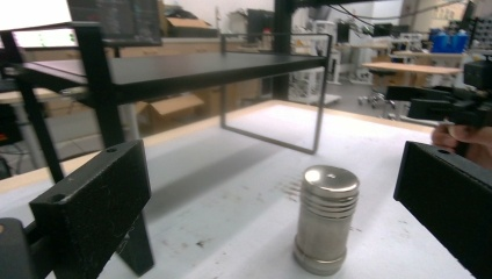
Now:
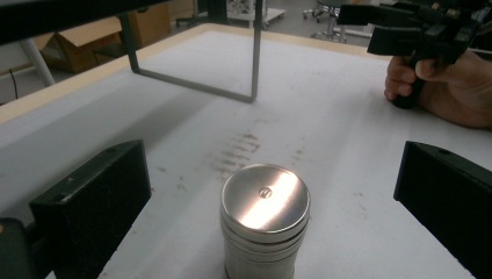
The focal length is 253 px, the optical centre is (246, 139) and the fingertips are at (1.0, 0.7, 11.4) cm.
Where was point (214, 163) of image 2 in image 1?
[283, 188]
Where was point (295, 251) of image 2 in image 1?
[348, 215]
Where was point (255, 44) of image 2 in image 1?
[319, 114]
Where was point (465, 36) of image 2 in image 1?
[487, 107]
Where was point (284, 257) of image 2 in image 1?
[342, 216]
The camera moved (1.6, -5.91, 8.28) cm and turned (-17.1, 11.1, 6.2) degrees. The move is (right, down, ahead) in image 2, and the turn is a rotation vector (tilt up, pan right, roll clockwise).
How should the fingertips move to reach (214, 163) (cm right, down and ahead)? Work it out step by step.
In image 1: (283, 188)
Lens distortion: small
With the camera's turn undone = (283, 188) rotated by (17.1, -11.1, -6.2) degrees = (234, 110)
Shift in y = 110 - 163 = -53 px
Pixels from centre = 110 - 139 = -29 px
Depth = (focal length * move down - pixels from centre * move ahead) / shift = (253 * (-5.91) - (-29) * 8.28) / (-53) = (-1495.23 - (-240.12)) / (-53) = -1255.11 / (-53) = 23.7 cm
Right of the camera = (x - centre x) * depth / focal length = (214 - 246) * 23.7 / 253 = -3.0 cm
Down from the camera = (y - centre y) * depth / focal length = (163 - 139) * 23.7 / 253 = 2.2 cm
Offset = (right, down, depth) - fingertips = (-3.0, 2.2, 23.7) - (1.0, 0.7, 11.4) = (-4.0, 1.5, 12.3) cm
Between the fingers? no
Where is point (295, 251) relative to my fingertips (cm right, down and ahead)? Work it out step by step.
In image 1: (348, 215)
Lens distortion: small
With the camera's turn undone = (348, 215) rotated by (17.1, -11.1, -6.2) degrees = (295, 127)
Shift in y = 127 - 251 = -124 px
Pixels from centre = 127 - 139 = -12 px
Depth = (focal length * move down - pixels from centre * move ahead) / shift = (253 * (-5.91) - (-12) * 8.28) / (-124) = (-1495.23 - (-99.36)) / (-124) = -1395.87 / (-124) = 11.3 cm
Right of the camera = (x - centre x) * depth / focal length = (295 - 246) * 11.3 / 253 = 2.2 cm
Down from the camera = (y - centre y) * depth / focal length = (251 - 139) * 11.3 / 253 = 5.0 cm
Offset = (right, down, depth) - fingertips = (2.2, 5.0, 11.3) - (1.0, 0.7, 11.4) = (1.2, 4.3, -0.1) cm
Between the fingers? no
